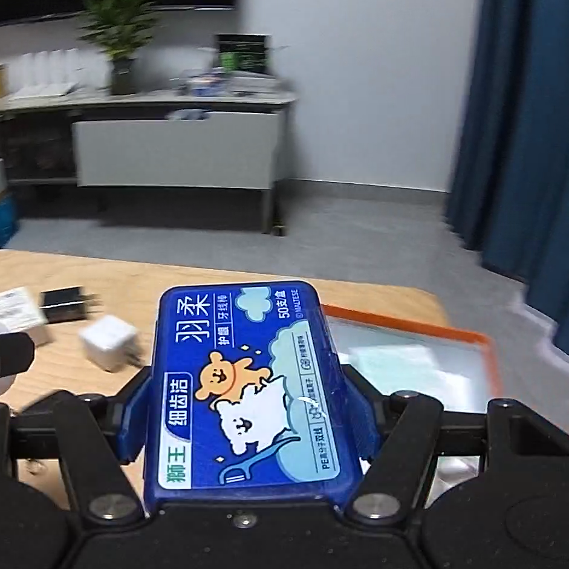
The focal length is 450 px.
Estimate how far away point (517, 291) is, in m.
1.26
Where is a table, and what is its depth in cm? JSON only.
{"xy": [97, 276], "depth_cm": 50.2}
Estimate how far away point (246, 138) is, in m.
1.26
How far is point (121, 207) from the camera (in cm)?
163.1
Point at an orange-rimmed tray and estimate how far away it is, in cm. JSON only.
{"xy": [454, 334], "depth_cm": 35.9}
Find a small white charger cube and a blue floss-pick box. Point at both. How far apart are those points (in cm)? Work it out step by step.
Small white charger cube: at (109, 346), depth ~ 35.9 cm
Blue floss-pick box: at (248, 388), depth ~ 11.6 cm
Difference in the image plane ~ 11.8 cm
Depth difference = 35.9 - 11.6 = 24.3 cm
Total distance = sqrt(difference in the image plane**2 + depth difference**2) = sqrt(11.8**2 + 24.3**2) = 27.0 cm
